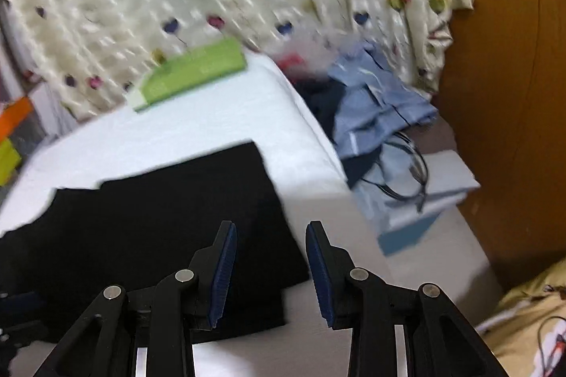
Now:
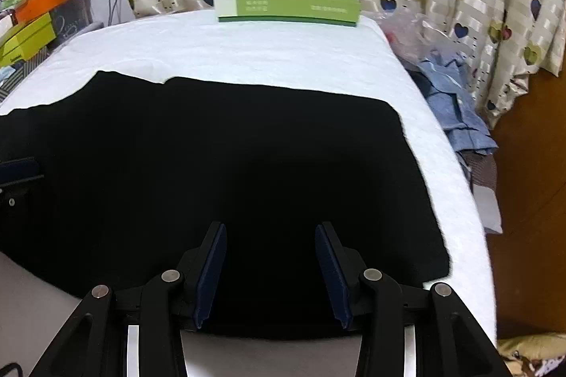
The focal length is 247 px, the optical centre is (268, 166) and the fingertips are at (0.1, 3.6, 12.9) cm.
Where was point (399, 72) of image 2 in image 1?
[276, 104]
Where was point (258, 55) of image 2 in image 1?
[161, 139]
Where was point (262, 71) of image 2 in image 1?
[166, 151]
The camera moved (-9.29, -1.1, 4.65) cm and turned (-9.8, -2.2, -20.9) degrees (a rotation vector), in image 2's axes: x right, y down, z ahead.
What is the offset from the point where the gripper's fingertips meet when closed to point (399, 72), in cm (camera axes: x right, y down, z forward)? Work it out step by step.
Match in image 1: (276, 104)
Lens distortion: too large to triangulate
Depth ≈ 25.1 cm
Right of the camera ≈ 15.9 cm
Down from the camera ≈ -11.4 cm
From the fingertips = (right, down, depth) − fingertips = (15.9, -11.4, 25.1) − (0.1, 3.6, 12.9) = (15.8, -15.0, 12.2) cm
Would closing now pinch that exact spot? no
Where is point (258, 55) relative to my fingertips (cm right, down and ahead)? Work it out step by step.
Match in image 1: (161, 139)
Lens distortion: too large to triangulate
Depth ≈ 26.9 cm
Right of the camera ≈ -1.2 cm
Down from the camera ≈ -13.1 cm
From the fingertips = (right, down, depth) − fingertips = (-1.2, -13.1, 26.9) − (0.1, 3.6, 12.9) = (-1.3, -16.7, 14.0) cm
Would closing now pinch that exact spot? no
